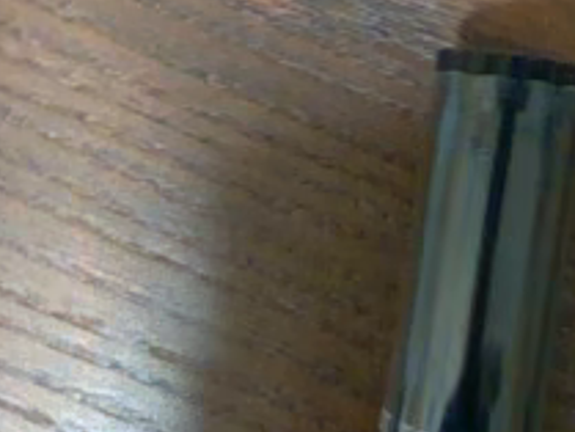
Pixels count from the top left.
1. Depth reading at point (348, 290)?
94 millimetres
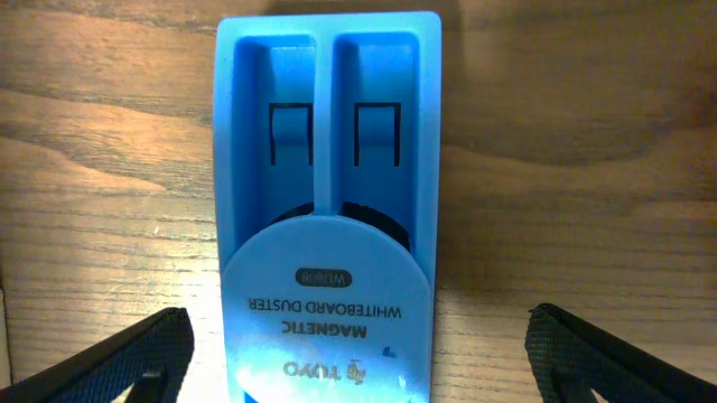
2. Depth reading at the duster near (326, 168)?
81 millimetres
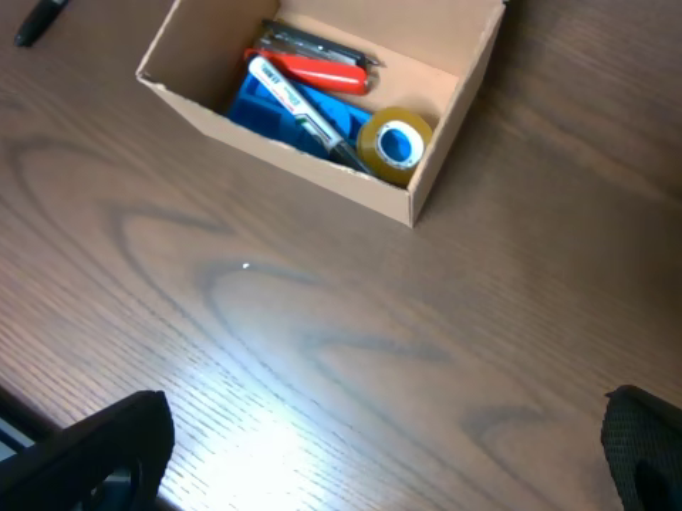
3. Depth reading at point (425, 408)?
339 millimetres
